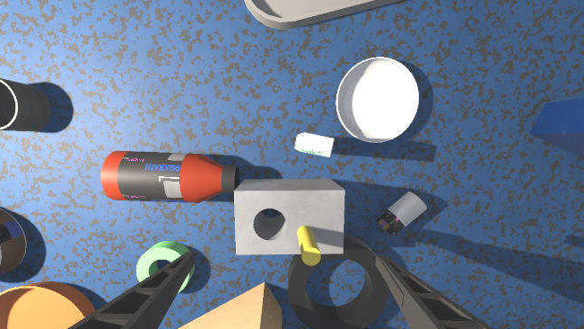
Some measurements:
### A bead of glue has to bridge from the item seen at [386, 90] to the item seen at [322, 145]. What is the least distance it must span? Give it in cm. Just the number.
2.8

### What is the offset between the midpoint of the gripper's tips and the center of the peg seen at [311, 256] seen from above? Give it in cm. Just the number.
2.4

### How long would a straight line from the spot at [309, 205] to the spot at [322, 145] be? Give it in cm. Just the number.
5.7

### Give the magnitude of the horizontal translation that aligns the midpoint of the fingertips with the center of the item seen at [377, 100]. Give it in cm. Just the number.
14.7

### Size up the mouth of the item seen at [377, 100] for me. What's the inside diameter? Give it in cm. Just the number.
8.4

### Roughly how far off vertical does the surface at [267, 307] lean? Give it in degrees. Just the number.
0

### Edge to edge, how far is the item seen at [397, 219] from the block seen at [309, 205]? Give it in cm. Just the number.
5.1

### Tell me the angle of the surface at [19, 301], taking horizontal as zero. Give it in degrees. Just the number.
0

